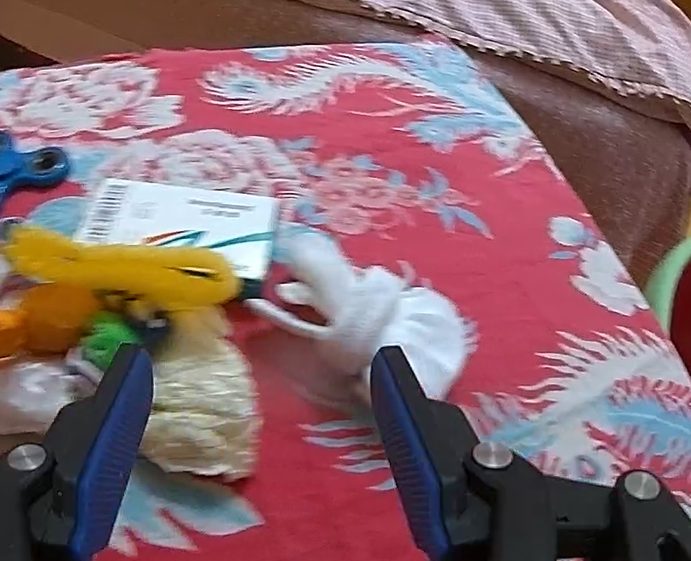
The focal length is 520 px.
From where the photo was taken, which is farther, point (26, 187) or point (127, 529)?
point (26, 187)

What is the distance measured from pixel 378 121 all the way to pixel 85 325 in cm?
22.8

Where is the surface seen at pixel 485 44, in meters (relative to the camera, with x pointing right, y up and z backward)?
(0.189, 0.296, -0.610)

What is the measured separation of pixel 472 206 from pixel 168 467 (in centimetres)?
21.0

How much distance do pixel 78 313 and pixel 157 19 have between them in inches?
30.04

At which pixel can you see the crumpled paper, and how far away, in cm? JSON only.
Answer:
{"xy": [202, 417], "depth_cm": 16.5}

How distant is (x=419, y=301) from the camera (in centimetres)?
21.0

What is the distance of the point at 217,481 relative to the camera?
18.3cm

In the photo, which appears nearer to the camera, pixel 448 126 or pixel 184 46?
pixel 448 126

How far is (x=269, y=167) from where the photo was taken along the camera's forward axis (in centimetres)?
28.4

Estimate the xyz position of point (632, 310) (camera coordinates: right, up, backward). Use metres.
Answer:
(0.162, -0.021, -0.262)

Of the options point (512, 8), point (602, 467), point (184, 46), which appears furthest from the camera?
point (184, 46)

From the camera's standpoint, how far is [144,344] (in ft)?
0.537

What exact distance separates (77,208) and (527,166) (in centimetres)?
27.3

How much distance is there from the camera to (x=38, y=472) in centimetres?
6.9

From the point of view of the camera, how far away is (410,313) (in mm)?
203

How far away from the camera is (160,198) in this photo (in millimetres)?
233

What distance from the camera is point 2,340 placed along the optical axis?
0.156 metres
